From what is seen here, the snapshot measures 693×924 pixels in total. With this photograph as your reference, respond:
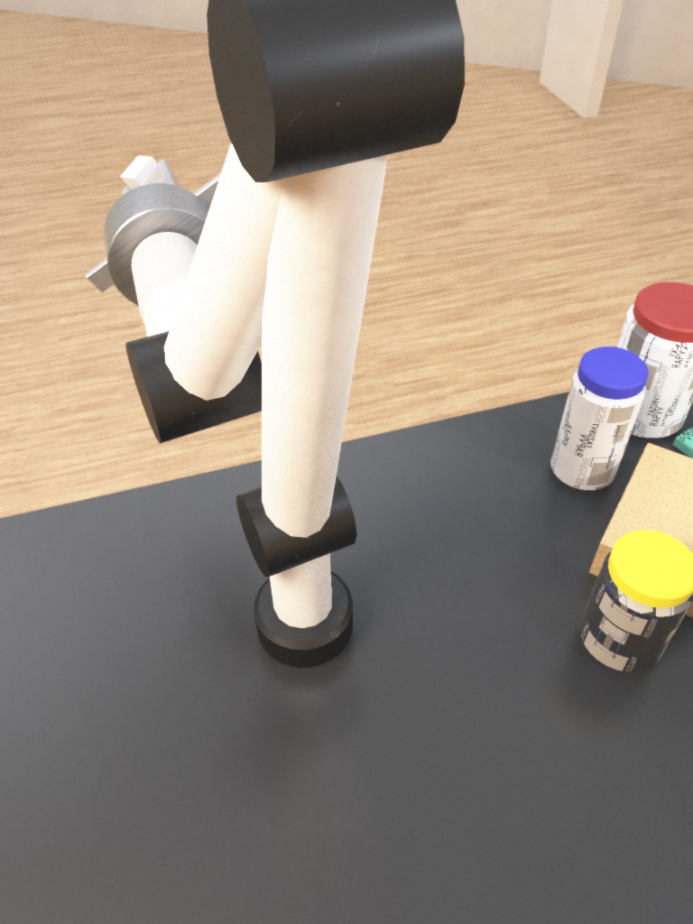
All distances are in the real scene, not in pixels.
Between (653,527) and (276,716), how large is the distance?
339 mm

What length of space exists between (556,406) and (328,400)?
1.588ft

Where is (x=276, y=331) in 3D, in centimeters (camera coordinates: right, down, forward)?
(-3.0, -5.7, 33.5)

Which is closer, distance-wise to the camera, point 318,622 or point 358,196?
point 358,196

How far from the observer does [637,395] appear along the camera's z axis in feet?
2.108

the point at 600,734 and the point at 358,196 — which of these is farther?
the point at 600,734

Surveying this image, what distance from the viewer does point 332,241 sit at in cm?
28.3

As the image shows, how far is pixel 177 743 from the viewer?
21.96 inches

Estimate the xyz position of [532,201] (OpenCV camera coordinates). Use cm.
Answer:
(60.5, -84.6, 251.3)

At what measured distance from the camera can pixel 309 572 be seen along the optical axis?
533 mm

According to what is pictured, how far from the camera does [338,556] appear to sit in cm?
67.1

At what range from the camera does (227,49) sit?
0.239m

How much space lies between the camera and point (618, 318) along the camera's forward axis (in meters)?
2.075

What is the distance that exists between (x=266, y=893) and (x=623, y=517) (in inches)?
15.45

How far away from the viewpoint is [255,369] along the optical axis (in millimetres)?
423

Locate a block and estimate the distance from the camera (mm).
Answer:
(142, 172), 611 mm

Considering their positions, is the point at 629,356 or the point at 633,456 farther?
the point at 633,456

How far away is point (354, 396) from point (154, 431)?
1441 mm
